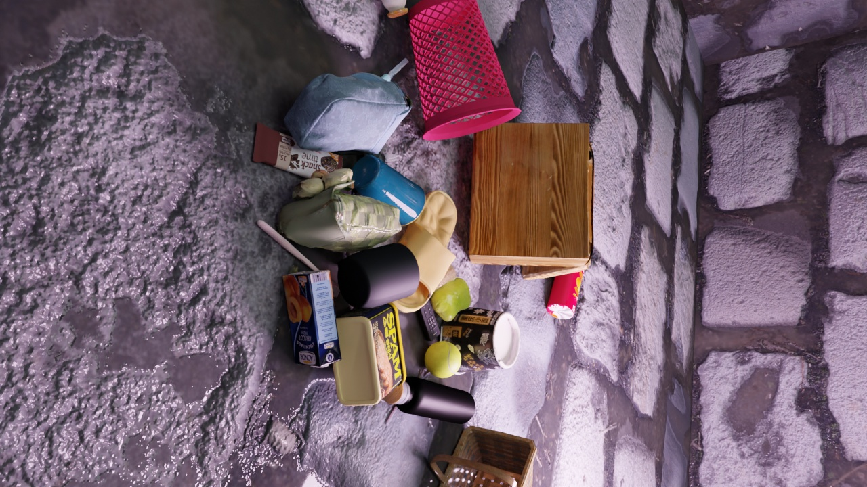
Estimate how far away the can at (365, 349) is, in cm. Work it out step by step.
Edges: (370, 308), (370, 405)
Physical span parallel to the image plane ≈ 14.4 cm
Apparent span = 405 - 308 = 97 px
Focal length ≈ 620 px
Depth = focal length * physical span / apparent span = 620 * 14.4 / 97 = 92.0 cm
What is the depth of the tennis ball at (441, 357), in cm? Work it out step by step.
Edges: (442, 340), (442, 378)
Physical span parallel to the image plane ≈ 6.8 cm
Apparent span = 378 - 340 = 38 px
Depth = focal length * physical span / apparent span = 620 * 6.8 / 38 = 110.9 cm
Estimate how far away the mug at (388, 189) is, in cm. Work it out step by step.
Edges: (353, 165), (420, 213)
Physical span parallel to the image plane ≈ 13.2 cm
Apparent span = sqrt((420 - 353)^2 + (213 - 165)^2) = 82 px
Depth = focal length * physical span / apparent span = 620 * 13.2 / 82 = 99.8 cm
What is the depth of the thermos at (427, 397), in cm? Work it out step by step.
Edges: (390, 393), (475, 412)
Physical span parallel to the image plane ≈ 14.9 cm
Apparent span = sqrt((475 - 390)^2 + (412 - 393)^2) = 87 px
Depth = focal length * physical span / apparent span = 620 * 14.9 / 87 = 106.2 cm
